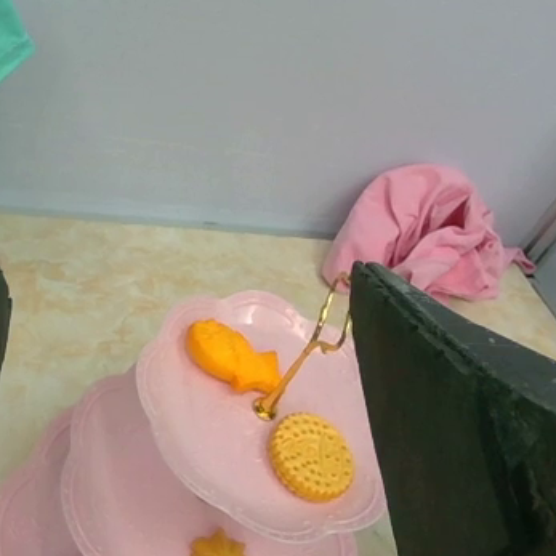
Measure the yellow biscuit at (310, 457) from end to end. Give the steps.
Physical span: about 4.7 cm
Opposite edges: (278, 425), (345, 491)
Span in pixels = sqrt((345 - 278)^2 + (491 - 425)^2) = 94 px
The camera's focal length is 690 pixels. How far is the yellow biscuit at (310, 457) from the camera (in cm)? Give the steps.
Depth = focal length * physical span / span in pixels = 690 * 4.7 / 94 = 34.5 cm
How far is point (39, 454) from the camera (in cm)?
55.6
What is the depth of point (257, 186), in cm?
84.6
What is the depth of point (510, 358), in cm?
9.2
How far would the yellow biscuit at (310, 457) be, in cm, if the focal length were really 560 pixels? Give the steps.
Depth = focal length * physical span / span in pixels = 560 * 4.7 / 94 = 28.0 cm
